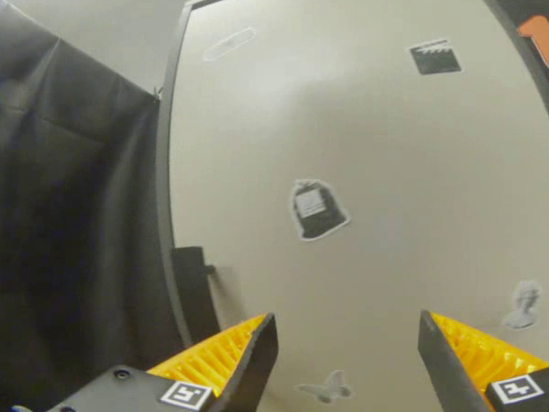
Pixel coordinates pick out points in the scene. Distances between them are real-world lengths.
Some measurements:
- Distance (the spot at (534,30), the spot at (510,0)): 18.5 cm.
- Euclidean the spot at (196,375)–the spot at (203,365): 0.8 cm.
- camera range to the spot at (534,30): 50.1 cm.
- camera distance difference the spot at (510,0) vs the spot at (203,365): 42.7 cm.
